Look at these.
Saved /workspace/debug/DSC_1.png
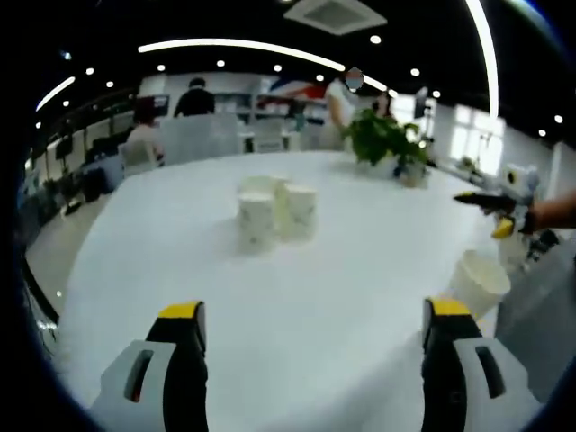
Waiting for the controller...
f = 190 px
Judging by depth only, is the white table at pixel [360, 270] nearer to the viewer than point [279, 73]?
Yes
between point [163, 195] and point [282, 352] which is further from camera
It's point [163, 195].
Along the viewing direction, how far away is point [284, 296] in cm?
Estimated at 21.4 centimeters.
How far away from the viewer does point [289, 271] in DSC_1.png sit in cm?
Roughly 25.4 centimeters.
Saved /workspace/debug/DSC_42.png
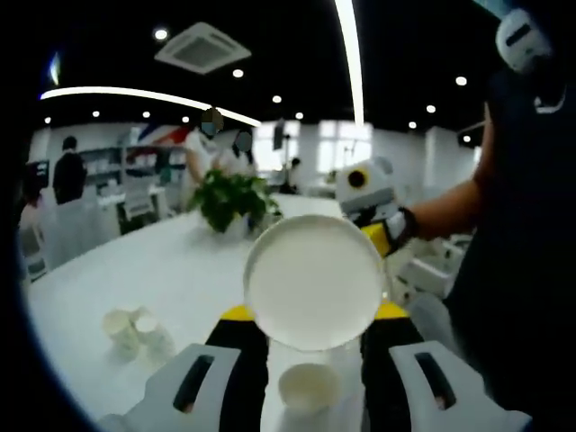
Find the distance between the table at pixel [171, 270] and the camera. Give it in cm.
It's roughly 51.0 centimeters from the lens.
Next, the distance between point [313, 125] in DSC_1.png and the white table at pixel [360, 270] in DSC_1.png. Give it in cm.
Approximately 593.0 centimeters.
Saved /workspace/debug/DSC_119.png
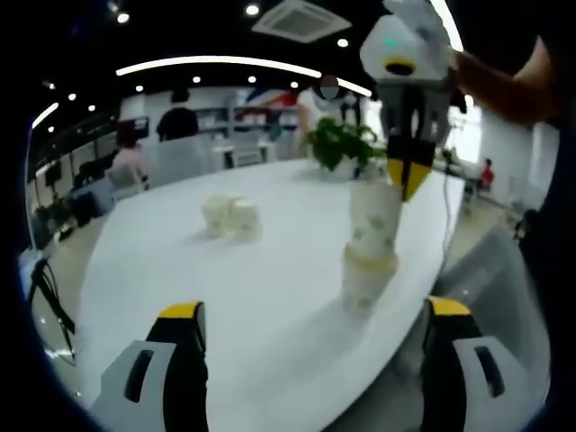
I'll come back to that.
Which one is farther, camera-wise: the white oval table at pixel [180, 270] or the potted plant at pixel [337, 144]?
I'd go with the potted plant.
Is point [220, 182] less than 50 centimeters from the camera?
No
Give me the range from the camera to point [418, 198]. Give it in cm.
It's 73.0 centimeters away.
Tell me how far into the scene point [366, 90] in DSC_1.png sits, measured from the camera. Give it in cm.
Estimated at 525.0 centimeters.
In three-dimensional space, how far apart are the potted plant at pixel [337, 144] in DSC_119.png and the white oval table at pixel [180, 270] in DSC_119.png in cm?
They're about 72.3 centimeters apart.
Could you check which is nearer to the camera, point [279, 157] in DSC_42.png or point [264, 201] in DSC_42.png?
Point [264, 201] in DSC_42.png.
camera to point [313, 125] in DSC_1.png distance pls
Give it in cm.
About 537.7 centimeters.
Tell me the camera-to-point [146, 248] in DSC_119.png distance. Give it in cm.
35.2 centimeters or so.
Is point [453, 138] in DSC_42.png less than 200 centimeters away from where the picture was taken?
No
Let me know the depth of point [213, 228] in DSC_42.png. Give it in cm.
Depth: 73.4 centimeters.
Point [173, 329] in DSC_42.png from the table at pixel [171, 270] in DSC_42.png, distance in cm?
28.1 centimeters
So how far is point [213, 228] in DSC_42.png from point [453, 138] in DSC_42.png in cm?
I get 521.1 centimeters.
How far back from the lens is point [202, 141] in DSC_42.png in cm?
Approximately 135.4 centimeters.
